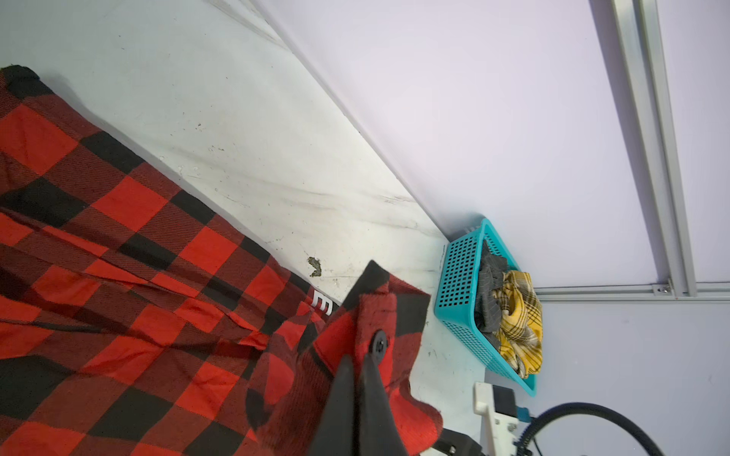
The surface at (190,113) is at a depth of 31 centimeters.
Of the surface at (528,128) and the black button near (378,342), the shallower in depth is the black button near (378,342).
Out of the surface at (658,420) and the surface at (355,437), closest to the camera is the surface at (355,437).
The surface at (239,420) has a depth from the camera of 26 centimeters.
